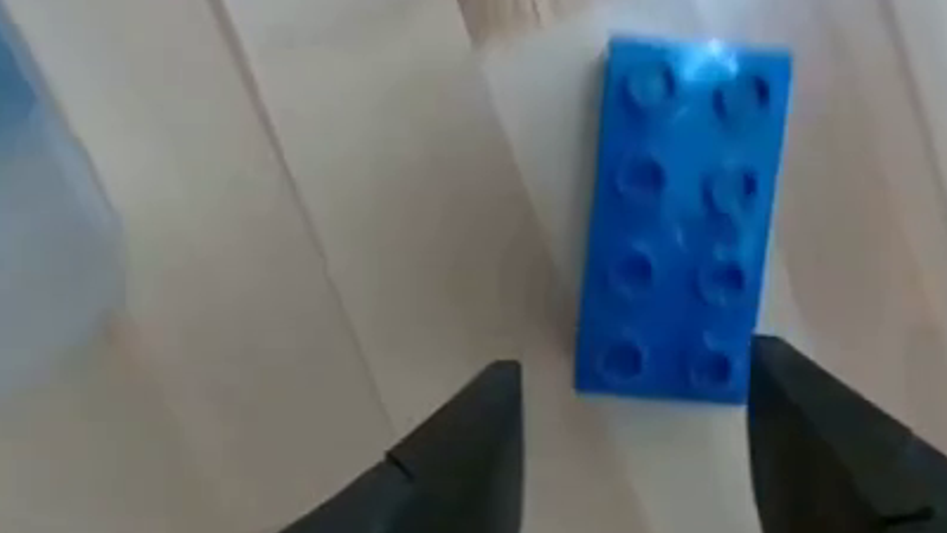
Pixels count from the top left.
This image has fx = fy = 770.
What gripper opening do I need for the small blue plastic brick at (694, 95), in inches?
1.2 inches
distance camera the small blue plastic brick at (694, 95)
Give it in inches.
5.1 inches
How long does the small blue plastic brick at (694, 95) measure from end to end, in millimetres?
61 millimetres
